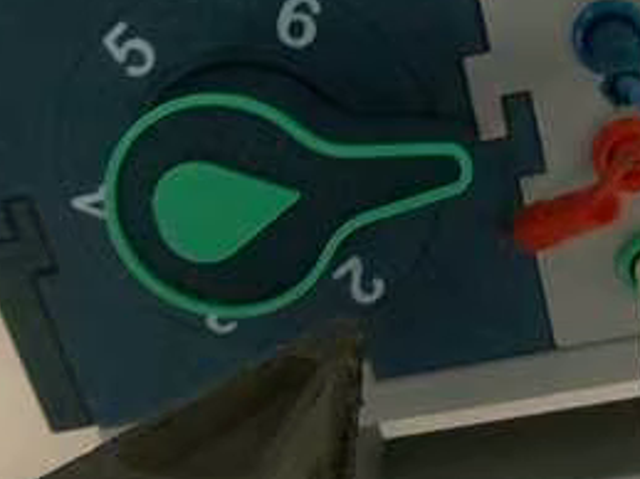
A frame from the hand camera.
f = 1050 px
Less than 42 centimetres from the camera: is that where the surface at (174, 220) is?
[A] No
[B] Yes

[B]

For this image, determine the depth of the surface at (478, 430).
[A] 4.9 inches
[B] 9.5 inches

[B]

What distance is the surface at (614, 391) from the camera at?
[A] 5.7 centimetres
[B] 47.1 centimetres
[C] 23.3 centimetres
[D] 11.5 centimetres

[C]

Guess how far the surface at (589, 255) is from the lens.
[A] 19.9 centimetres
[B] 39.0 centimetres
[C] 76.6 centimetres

[A]

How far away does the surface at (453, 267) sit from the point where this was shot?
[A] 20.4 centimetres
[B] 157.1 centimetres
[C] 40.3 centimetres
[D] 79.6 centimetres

[A]

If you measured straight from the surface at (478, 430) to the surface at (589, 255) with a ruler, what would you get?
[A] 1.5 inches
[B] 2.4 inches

[B]

